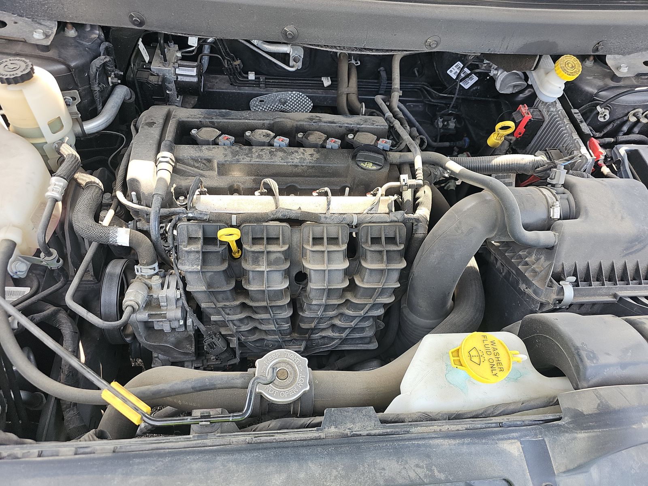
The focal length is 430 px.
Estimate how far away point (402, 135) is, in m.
0.784
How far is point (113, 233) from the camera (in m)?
0.649
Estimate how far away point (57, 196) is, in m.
0.674
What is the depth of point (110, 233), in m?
0.649
